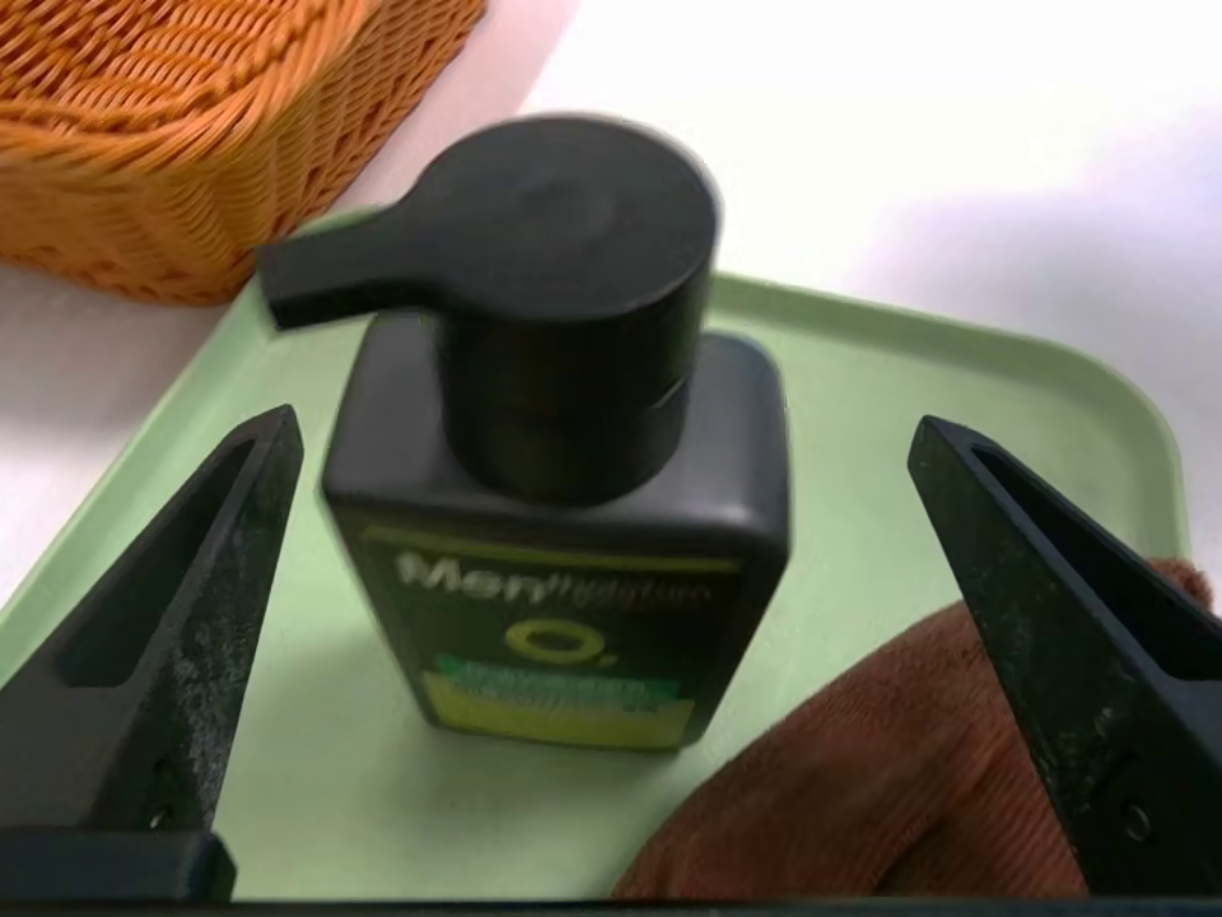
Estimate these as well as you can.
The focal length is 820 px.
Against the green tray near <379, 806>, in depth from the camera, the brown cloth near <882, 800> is closer.
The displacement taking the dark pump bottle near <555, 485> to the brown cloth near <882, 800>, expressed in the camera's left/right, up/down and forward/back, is 4.9 cm right, 4.7 cm down and 2.0 cm forward.
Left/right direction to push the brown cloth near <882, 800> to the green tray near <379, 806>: left.
